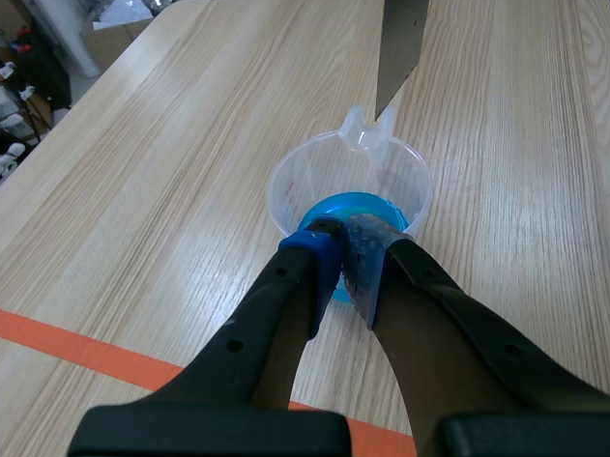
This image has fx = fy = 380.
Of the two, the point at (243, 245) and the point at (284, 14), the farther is the point at (284, 14).
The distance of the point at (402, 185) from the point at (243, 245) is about 13.7 cm.
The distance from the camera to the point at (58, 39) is 182.7 cm.
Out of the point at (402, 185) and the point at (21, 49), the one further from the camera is the point at (21, 49).
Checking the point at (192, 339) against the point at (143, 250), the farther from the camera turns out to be the point at (143, 250).
